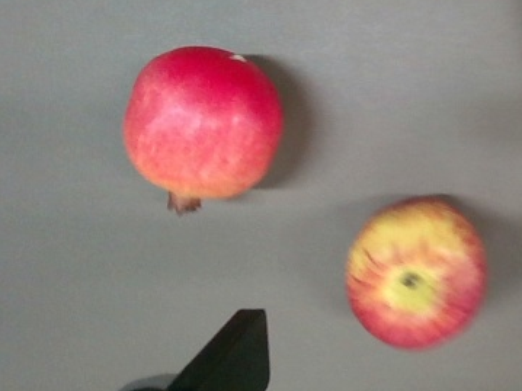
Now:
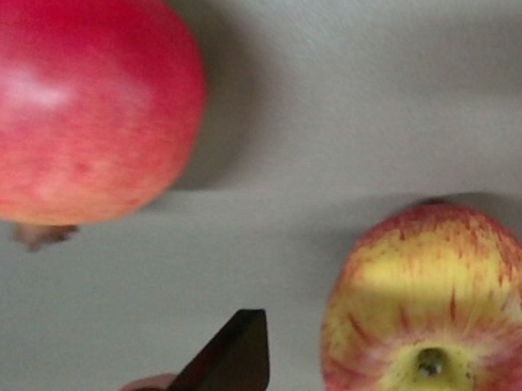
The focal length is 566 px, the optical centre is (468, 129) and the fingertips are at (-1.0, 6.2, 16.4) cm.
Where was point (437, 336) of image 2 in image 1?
[415, 263]
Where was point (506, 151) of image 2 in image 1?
[466, 168]
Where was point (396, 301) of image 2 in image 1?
[392, 242]
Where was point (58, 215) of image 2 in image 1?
[205, 190]
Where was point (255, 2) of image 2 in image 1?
[312, 71]
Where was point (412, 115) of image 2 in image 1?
[407, 145]
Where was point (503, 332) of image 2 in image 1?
[454, 264]
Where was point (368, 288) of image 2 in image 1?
[376, 235]
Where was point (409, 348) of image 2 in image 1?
[398, 269]
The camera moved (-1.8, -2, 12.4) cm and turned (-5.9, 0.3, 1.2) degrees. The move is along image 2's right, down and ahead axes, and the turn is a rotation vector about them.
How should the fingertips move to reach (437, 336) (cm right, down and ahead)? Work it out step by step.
Same point in image 1: (415, 263)
Lens distortion: small
Without the rotation = (415, 263) rotated by (5.9, -0.3, -1.2) degrees = (415, 204)
Disparity in y = 204 - 336 = -132 px
Pixels from centre = 204 - 129 = 75 px
Depth = (focal length * move down - pixels from centre * move ahead) / disparity = (566 * (-2) - 75 * 12.4) / (-132) = (-1132 - 930) / (-132) = -2062 / (-132) = 15.6 cm
Right of the camera = (x - centre x) * depth / focal length = (437 - 468) * 15.6 / 566 = -0.9 cm
Down from the camera = (y - centre y) * depth / focal length = (336 - 129) * 15.6 / 566 = 5.7 cm
Offset = (right, down, depth) - fingertips = (-0.9, 5.7, 15.6) - (-1.0, 6.2, 16.4) = (0.1, -0.5, -0.8) cm
Would the fingertips close on that exact spot? yes
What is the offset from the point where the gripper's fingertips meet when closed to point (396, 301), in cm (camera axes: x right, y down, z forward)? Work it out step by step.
Same point in image 1: (392, 242)
Lens distortion: small
Without the rotation = (392, 242) rotated by (5.9, -0.3, -1.2) degrees = (392, 184)
Disparity in y = 184 - 301 = -117 px
Pixels from centre = 184 - 129 = 55 px
Depth = (focal length * move down - pixels from centre * move ahead) / disparity = (566 * (-2) - 55 * 12.4) / (-117) = (-1132 - 682) / (-117) = -1814 / (-117) = 15.5 cm
Right of the camera = (x - centre x) * depth / focal length = (396 - 468) * 15.5 / 566 = -2.0 cm
Down from the camera = (y - centre y) * depth / focal length = (301 - 129) * 15.5 / 566 = 4.7 cm
Offset = (right, down, depth) - fingertips = (-2.0, 4.7, 15.5) - (-1.0, 6.2, 16.4) = (-1.0, -1.5, -0.9) cm
Would the fingertips close on that exact spot? maybe
